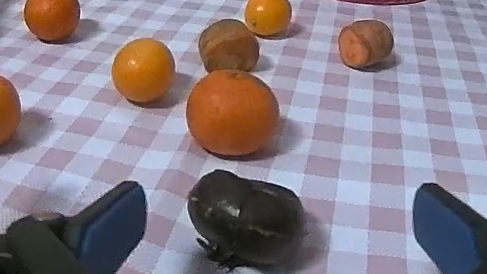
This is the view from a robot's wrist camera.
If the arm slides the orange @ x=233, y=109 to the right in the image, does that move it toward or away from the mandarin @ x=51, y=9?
Away from.
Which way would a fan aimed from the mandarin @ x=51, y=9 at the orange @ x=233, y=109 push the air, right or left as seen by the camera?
Right.
